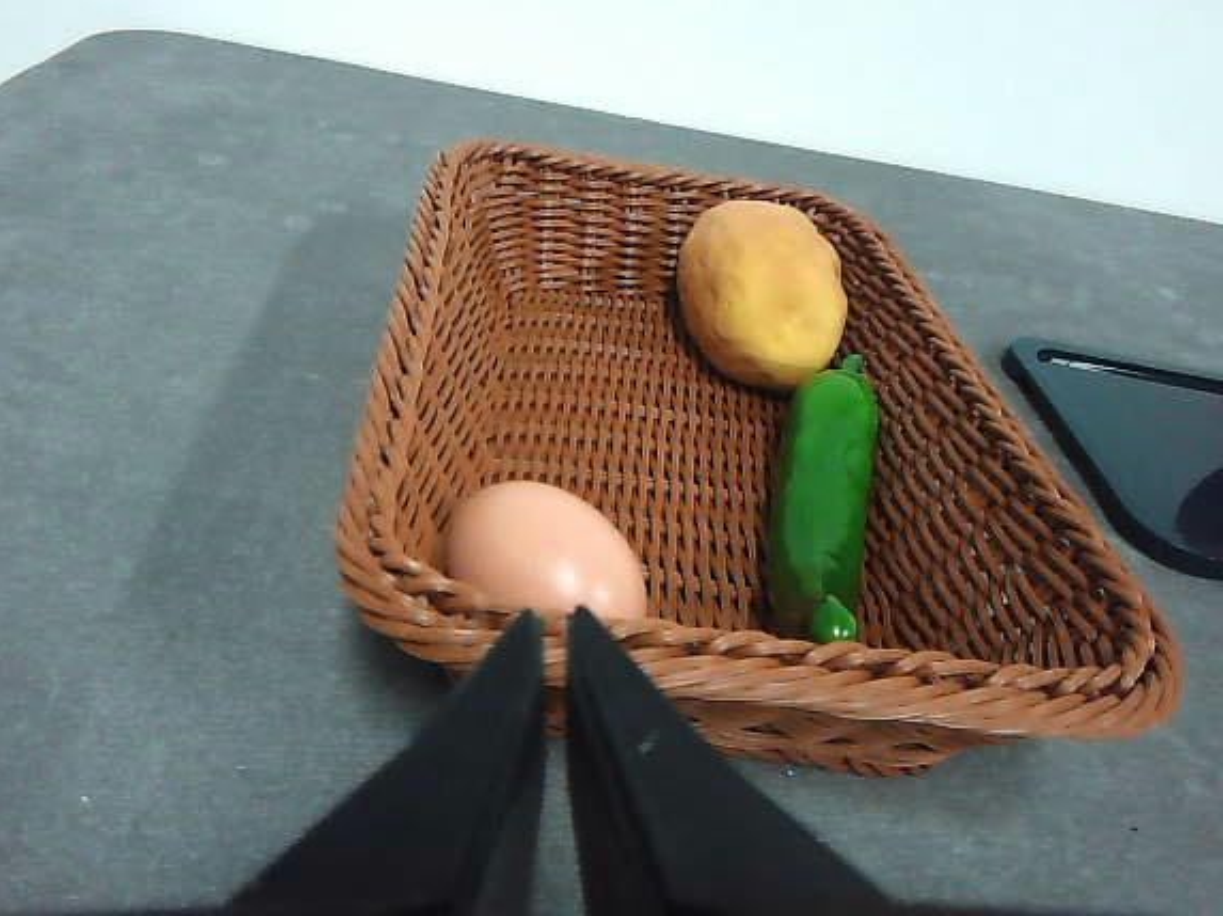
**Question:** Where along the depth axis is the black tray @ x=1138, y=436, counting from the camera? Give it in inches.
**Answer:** Estimated at 17.1 in.

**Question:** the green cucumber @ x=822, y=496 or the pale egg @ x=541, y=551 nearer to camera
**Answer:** The pale egg, by the look of it.

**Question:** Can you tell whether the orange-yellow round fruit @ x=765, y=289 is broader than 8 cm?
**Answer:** no

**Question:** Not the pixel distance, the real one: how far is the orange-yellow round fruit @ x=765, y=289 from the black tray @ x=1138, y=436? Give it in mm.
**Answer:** Roughly 201 mm in a straight line.

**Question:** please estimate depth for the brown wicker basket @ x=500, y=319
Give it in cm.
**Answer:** Around 40.3 cm.

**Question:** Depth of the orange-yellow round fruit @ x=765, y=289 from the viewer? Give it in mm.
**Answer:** I'd estimate 367 mm.

